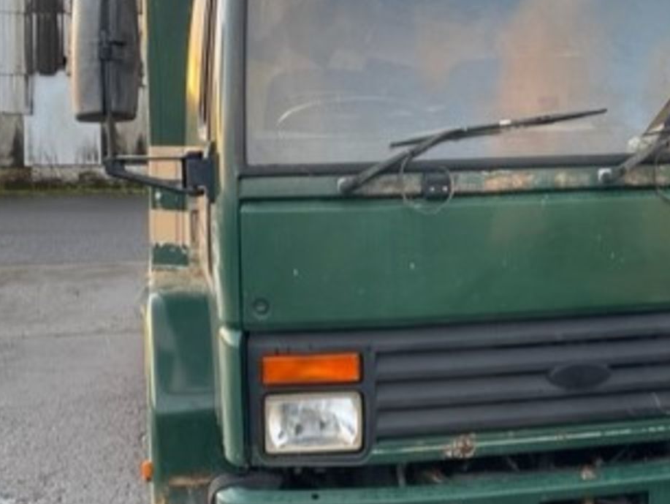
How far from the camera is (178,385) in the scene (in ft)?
10.5

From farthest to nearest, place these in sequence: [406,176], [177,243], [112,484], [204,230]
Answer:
[112,484] → [177,243] → [204,230] → [406,176]

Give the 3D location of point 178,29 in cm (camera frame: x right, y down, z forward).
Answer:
(-63, -90, 406)

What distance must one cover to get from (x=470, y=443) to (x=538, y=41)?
1.18 m

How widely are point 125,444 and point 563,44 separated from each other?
11.9 feet

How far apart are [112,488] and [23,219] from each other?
12334 millimetres

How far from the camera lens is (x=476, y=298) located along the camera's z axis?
9.03 feet

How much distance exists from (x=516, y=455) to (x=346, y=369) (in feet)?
1.98

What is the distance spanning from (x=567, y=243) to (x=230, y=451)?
109cm

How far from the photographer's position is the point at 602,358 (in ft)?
9.35

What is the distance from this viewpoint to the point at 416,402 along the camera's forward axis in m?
2.80

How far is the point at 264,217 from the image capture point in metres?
2.71

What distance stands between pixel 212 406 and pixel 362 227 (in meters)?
0.79

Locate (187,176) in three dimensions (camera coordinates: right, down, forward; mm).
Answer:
(-435, -227, 3030)

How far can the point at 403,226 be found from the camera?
271cm

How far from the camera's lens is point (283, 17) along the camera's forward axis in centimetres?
288

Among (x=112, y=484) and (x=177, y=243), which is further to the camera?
(x=112, y=484)

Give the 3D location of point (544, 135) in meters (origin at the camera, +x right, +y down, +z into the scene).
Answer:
(0.60, -0.33, 2.81)

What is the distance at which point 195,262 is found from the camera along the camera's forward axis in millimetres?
3881

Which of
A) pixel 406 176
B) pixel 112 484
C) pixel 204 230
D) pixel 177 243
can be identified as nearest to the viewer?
pixel 406 176

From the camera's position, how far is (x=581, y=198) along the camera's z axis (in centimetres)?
278

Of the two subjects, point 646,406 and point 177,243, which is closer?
point 646,406

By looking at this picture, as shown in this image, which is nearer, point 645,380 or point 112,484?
point 645,380
